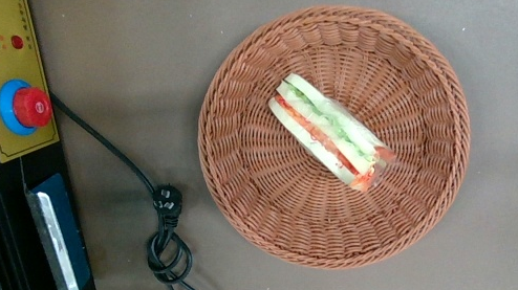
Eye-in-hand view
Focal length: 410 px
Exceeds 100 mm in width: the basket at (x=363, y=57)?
Yep.
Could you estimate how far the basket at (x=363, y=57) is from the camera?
44.4 cm.
